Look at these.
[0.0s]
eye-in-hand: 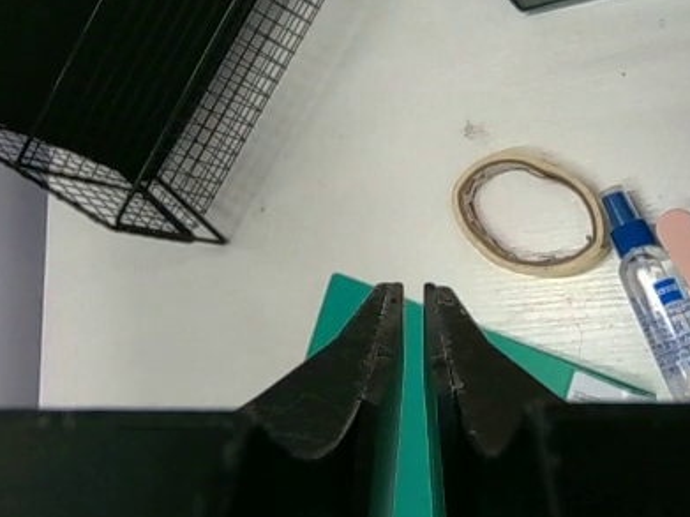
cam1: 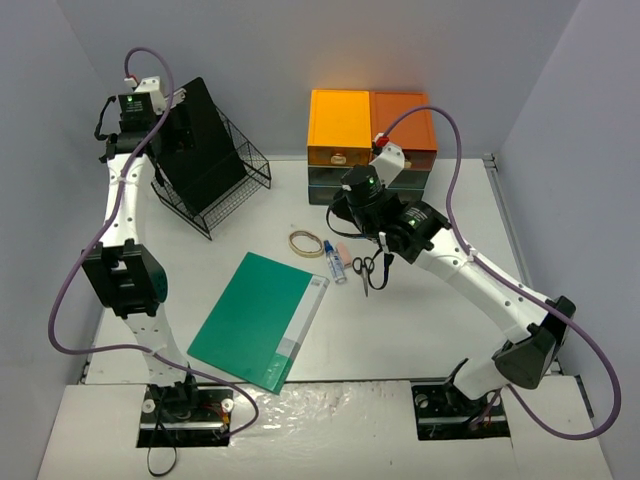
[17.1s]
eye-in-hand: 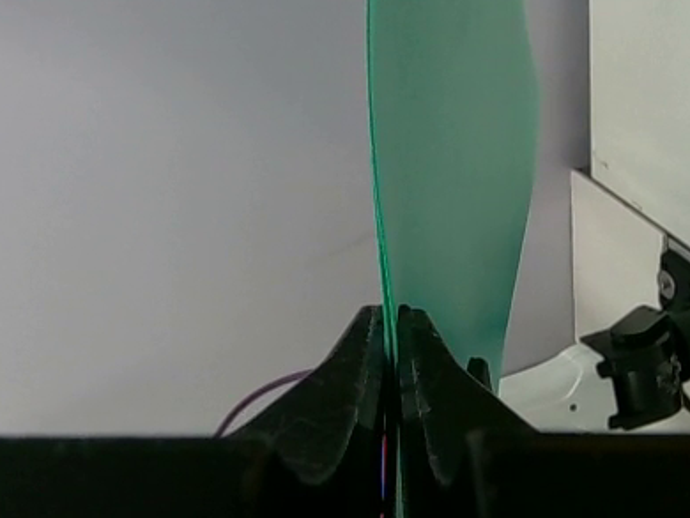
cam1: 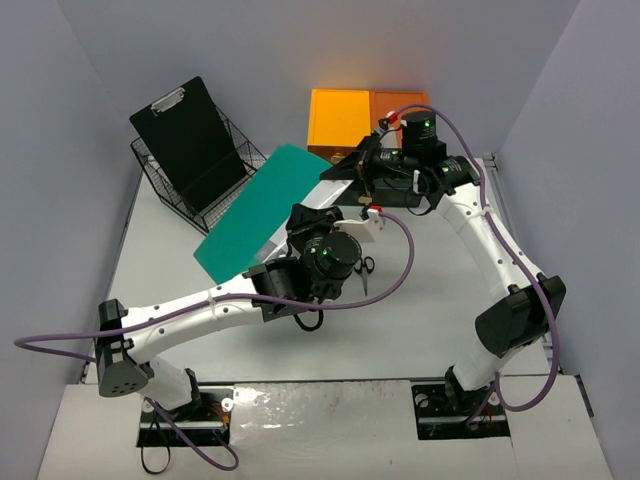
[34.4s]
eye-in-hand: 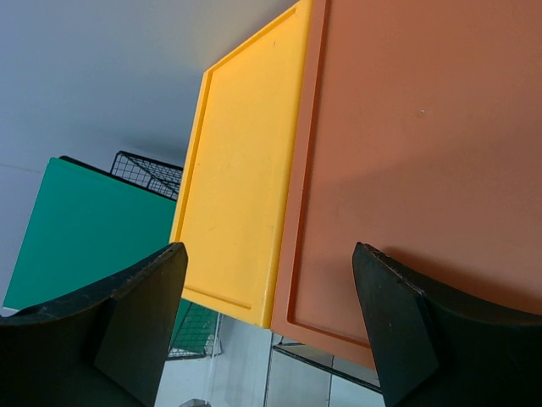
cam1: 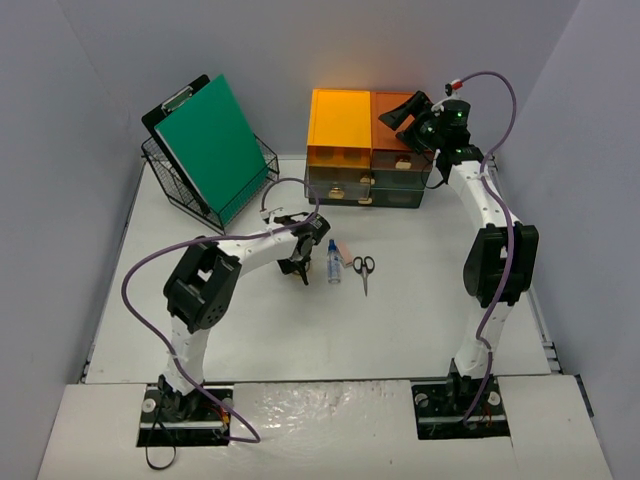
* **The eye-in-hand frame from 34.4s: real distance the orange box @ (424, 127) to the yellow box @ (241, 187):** 14 centimetres
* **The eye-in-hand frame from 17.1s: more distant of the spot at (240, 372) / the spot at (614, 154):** The spot at (240, 372)
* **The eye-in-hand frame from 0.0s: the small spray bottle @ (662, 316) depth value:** 37 centimetres
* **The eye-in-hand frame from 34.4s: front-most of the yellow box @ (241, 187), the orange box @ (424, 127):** The orange box
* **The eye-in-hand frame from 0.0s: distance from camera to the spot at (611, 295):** 41 centimetres
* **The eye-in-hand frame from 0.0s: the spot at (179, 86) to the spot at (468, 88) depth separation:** 9 centimetres
